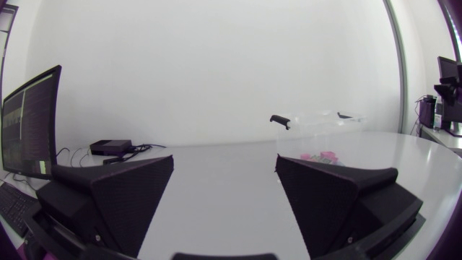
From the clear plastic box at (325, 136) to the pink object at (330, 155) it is 6.6 centimetres.
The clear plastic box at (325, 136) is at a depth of 34.1 centimetres.
